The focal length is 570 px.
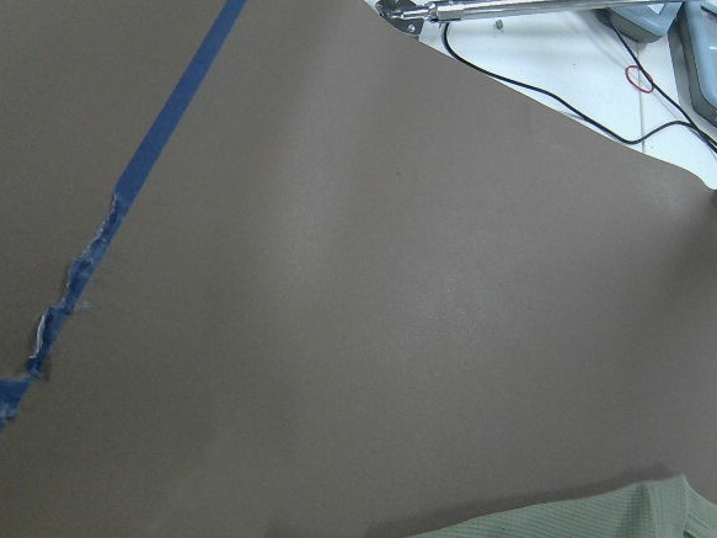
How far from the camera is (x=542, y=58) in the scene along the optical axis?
0.619m

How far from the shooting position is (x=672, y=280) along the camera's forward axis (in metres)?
0.367

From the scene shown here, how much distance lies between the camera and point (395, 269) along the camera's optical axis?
29.2 cm

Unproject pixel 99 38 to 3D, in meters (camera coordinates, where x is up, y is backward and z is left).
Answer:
(0.116, -0.290, 0.130)

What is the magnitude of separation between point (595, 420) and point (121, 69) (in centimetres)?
30.0

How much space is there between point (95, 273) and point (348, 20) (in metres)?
0.228

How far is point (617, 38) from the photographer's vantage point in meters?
0.697

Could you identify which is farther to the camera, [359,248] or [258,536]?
[359,248]

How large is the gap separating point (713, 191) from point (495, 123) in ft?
0.611

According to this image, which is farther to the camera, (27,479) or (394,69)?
(394,69)

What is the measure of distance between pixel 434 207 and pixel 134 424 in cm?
18.9

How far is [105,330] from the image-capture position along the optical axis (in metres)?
0.228

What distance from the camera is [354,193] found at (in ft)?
0.999

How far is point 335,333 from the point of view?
0.865 ft

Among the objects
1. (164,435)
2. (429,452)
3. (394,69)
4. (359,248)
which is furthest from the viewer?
(394,69)

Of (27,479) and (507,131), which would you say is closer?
(27,479)

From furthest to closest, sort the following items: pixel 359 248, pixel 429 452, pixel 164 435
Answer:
pixel 359 248 → pixel 429 452 → pixel 164 435

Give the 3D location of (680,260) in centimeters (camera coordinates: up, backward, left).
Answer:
(0.6, -37.9, -21.5)

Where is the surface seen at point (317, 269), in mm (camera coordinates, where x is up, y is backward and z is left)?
(0, -276, 20)

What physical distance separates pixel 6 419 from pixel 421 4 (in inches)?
21.18

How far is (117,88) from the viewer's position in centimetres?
28.1

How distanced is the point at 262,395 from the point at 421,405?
0.242 ft

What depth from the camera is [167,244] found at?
0.254 m
